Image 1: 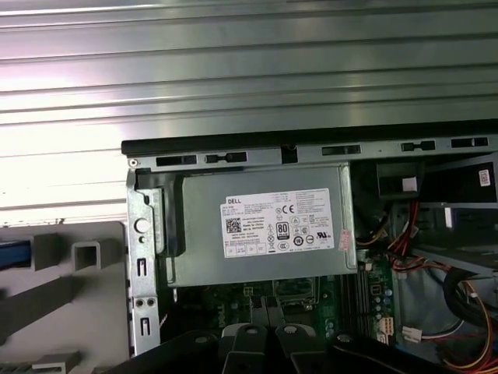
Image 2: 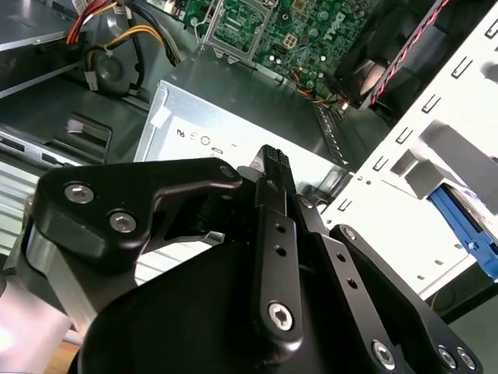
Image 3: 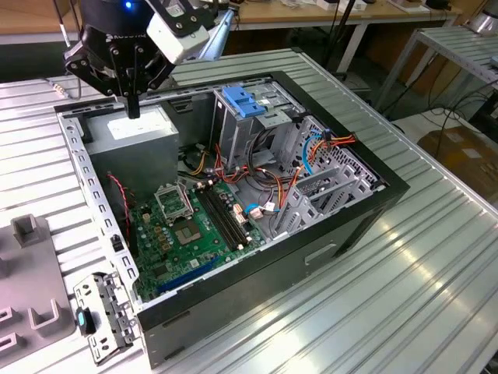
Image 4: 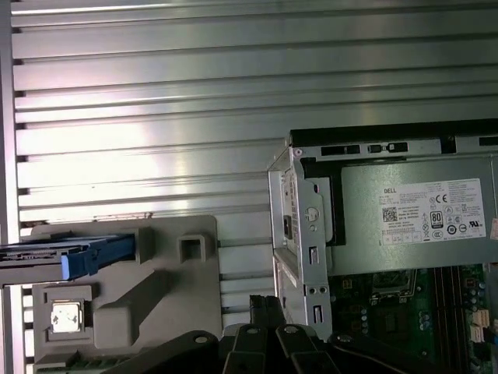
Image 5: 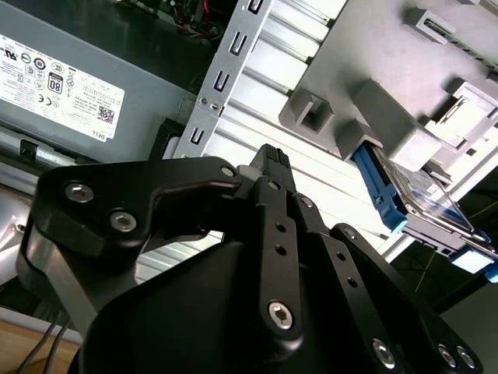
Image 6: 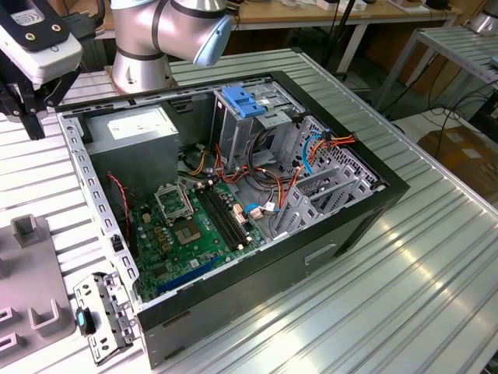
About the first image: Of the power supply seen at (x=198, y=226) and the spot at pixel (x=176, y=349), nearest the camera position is the spot at pixel (x=176, y=349).
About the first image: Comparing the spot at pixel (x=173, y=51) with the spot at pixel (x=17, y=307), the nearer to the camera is the spot at pixel (x=17, y=307).
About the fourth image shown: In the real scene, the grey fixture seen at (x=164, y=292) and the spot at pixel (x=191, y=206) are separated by 10 centimetres, point to point.
